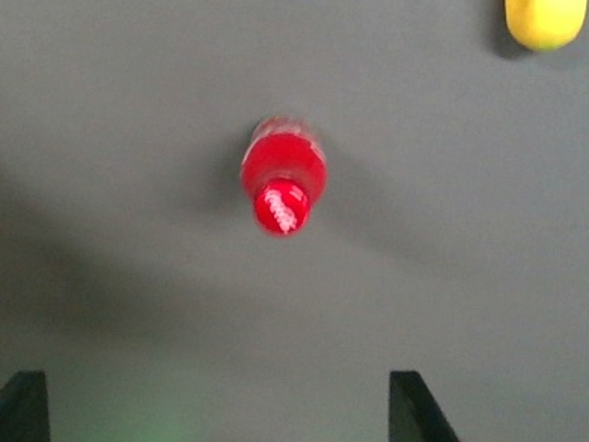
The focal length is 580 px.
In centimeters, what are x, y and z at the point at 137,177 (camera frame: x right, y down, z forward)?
(-12.5, -3.5, 45.3)

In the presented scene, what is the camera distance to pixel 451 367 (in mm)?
512

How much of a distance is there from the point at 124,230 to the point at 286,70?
0.600 ft

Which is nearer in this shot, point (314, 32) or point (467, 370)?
point (314, 32)

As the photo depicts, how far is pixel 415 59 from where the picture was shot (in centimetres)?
43.5

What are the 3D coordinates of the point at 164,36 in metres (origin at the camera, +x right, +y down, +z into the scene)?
(-0.097, -0.138, 0.422)

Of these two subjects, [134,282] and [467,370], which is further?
[467,370]

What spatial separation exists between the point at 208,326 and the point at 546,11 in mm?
346

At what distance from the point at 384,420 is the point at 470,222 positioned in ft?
0.624

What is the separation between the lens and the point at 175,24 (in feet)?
1.377

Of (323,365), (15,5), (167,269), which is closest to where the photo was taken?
(15,5)

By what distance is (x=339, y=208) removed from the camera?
467 mm

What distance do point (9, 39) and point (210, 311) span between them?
0.880 ft

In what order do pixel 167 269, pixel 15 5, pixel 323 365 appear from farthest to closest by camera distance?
pixel 323 365 → pixel 167 269 → pixel 15 5

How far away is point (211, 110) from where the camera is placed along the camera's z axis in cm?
44.0

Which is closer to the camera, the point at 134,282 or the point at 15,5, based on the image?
the point at 15,5

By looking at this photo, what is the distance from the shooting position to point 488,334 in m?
0.505

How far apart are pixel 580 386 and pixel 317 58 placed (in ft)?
1.175

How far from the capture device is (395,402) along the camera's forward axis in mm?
142

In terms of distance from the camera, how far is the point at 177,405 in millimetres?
516

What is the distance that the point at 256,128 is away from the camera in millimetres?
436

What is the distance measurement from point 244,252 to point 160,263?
70 mm

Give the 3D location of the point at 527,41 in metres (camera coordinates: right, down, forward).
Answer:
(0.160, -0.124, 0.404)
